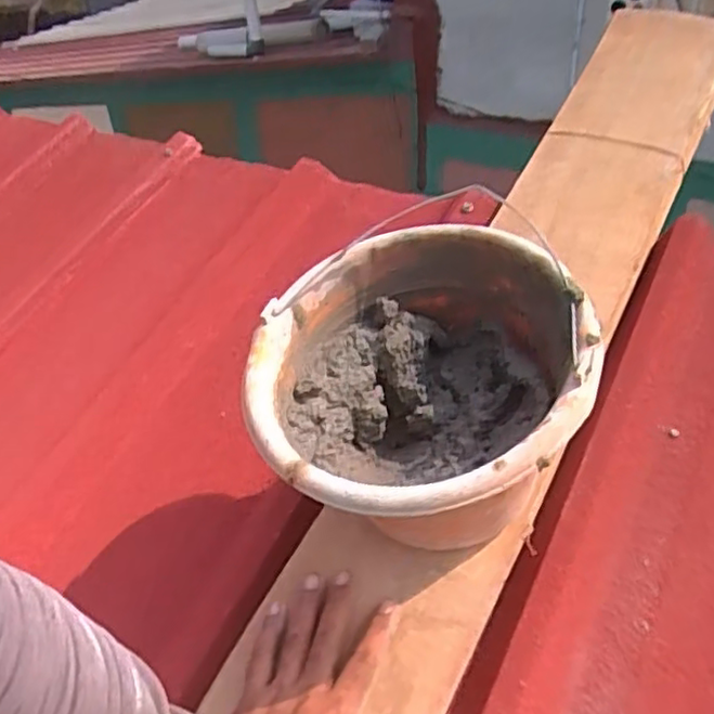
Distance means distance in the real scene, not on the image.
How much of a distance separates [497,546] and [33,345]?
0.650 m

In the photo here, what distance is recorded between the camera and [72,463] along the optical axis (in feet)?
2.608

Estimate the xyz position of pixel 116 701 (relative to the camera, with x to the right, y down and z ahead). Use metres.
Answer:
(-0.126, 0.180, 0.379)

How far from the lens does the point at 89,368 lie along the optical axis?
2.890 feet

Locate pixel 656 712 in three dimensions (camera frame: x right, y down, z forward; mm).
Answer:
(217, 258, 541)

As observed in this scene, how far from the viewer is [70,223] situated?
1123 millimetres

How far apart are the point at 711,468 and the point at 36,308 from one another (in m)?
0.835

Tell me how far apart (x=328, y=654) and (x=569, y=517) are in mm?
229

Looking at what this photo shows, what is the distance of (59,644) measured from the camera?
1.145 ft

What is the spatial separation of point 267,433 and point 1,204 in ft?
2.849

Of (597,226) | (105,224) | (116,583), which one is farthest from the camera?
(105,224)

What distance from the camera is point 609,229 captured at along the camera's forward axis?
82.7cm

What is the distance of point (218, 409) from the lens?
80.9 cm

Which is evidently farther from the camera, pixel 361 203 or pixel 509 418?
pixel 361 203

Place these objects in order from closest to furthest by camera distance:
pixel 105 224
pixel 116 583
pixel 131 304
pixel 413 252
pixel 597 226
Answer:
pixel 413 252 < pixel 116 583 < pixel 597 226 < pixel 131 304 < pixel 105 224

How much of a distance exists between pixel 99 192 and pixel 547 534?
865 millimetres

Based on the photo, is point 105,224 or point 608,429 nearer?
point 608,429

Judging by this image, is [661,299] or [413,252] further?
[661,299]

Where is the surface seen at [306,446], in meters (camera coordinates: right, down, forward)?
(-0.039, 0.068, 0.547)

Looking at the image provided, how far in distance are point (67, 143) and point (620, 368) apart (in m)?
0.969

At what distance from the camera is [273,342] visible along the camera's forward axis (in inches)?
22.16

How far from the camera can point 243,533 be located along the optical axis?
2.267 feet

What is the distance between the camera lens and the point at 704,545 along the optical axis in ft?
2.010
